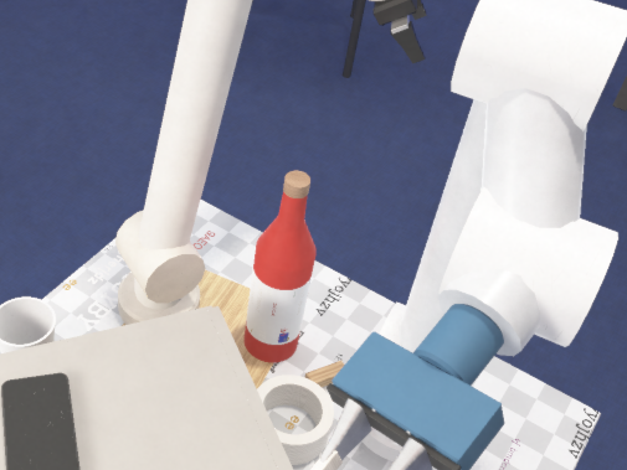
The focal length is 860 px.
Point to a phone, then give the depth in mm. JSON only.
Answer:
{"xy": [40, 439], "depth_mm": 854}

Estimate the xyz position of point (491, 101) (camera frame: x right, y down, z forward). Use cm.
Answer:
(14.7, -11.2, 74.0)

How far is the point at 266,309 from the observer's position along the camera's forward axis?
110.8 cm

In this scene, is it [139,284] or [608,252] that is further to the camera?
[139,284]

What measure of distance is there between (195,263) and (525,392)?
488 millimetres

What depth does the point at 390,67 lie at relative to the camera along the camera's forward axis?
2914mm

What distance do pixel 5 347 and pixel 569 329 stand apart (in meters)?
0.67

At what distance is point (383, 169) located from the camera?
8.281 ft

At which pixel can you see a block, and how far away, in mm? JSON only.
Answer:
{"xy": [324, 373], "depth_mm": 1160}

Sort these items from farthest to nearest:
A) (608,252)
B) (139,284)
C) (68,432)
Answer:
(139,284), (68,432), (608,252)

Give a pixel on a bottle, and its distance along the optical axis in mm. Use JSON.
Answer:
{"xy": [281, 277], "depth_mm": 1061}

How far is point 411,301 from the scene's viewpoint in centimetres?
97.0

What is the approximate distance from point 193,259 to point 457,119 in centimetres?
178.5

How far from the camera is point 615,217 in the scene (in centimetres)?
250.6

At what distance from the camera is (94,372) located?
93.3 centimetres

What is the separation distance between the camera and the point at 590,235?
718 millimetres

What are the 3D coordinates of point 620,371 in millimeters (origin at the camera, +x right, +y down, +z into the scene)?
(719, 323, 2099)

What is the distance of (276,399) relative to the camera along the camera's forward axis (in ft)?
3.67

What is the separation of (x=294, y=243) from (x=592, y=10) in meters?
0.46
